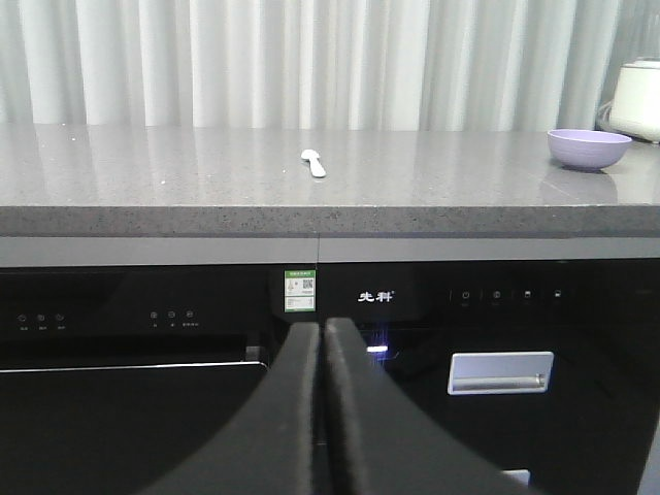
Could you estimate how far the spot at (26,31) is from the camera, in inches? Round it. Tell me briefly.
Looking through the camera, the spot at (26,31) is about 46 in away.
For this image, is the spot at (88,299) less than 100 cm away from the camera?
Yes.
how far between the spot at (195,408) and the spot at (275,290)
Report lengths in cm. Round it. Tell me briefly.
The estimated distance from the spot at (275,290) to the spot at (195,408) is 21 cm.
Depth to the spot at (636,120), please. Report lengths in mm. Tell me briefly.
Seen from the camera, the spot at (636,120) lies at a depth of 1188 mm.
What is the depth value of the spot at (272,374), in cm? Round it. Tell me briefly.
From where the picture was taken, the spot at (272,374) is about 9 cm away.
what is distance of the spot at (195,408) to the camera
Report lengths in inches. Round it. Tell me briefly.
The range from the camera to the spot at (195,408) is 29 in.
